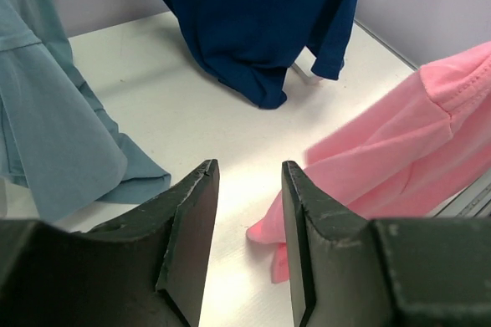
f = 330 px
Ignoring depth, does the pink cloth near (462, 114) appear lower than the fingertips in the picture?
No.
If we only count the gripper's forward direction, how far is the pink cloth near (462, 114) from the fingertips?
About 52 mm.
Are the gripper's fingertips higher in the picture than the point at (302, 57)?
No.
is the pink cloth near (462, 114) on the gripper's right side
Yes.
